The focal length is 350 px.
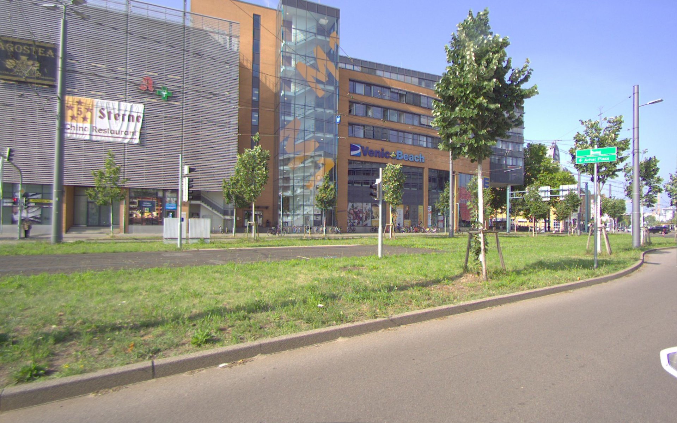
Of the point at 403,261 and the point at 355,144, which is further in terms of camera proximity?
the point at 355,144

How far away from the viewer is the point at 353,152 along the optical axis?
51.7m

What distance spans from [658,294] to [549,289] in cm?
229

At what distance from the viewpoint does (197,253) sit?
1437cm

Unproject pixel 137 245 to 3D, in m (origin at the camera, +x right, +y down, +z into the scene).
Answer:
(-9.99, 1.51, 17.04)

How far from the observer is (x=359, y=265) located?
36.1 feet

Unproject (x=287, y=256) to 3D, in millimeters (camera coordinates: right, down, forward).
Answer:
(-2129, 1625, 13708)

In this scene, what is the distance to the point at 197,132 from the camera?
38.3 m

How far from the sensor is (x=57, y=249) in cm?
1497

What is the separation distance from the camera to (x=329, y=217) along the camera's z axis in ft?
159

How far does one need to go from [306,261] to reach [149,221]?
105ft

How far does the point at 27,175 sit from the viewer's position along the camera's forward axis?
3275 cm

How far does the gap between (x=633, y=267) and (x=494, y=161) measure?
67.2 meters

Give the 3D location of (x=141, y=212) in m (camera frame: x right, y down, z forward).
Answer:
(-21.10, -0.14, 36.76)

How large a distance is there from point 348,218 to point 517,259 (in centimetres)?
3990

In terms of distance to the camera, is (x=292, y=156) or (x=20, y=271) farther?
(x=292, y=156)

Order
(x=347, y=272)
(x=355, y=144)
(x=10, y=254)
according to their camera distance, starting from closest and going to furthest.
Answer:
1. (x=347, y=272)
2. (x=10, y=254)
3. (x=355, y=144)

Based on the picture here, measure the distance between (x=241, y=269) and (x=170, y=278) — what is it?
181 cm

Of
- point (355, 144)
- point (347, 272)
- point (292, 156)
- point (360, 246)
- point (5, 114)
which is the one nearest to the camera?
point (347, 272)

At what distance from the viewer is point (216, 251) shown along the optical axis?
50.5 feet

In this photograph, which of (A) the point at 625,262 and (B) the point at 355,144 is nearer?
(A) the point at 625,262

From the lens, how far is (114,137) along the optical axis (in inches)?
1391

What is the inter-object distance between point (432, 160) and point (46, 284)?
187 ft
